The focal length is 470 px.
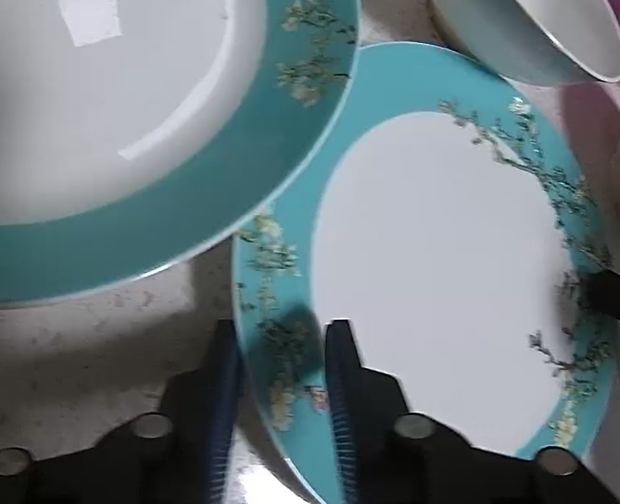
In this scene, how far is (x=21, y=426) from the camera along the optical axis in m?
0.099

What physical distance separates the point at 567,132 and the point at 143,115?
23.2 centimetres

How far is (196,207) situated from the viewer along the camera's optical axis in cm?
11.3

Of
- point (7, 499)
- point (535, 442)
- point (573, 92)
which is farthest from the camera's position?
point (573, 92)

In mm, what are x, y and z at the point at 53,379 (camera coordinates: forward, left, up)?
(106, 66, -34)

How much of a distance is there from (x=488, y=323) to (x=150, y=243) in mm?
134

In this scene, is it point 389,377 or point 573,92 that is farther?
point 573,92

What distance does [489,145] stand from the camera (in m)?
0.198

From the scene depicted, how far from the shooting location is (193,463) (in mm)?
72

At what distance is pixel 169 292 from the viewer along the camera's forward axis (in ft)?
0.406

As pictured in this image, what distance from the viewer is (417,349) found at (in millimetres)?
160

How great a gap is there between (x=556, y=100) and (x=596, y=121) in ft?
0.172

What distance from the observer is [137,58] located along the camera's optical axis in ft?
0.426

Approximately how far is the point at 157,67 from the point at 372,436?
11.9cm

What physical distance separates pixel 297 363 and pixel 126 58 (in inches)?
4.15

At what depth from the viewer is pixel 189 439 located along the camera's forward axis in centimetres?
7.7

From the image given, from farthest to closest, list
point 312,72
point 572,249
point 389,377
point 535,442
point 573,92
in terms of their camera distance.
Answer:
point 573,92, point 572,249, point 535,442, point 312,72, point 389,377

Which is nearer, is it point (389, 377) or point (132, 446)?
point (132, 446)

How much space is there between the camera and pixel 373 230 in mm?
161

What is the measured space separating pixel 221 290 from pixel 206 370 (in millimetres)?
36

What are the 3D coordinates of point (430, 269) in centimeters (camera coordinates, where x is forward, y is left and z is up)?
(17.0, -4.4, -0.7)

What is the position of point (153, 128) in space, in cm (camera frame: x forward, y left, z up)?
(12.9, 4.6, 3.6)
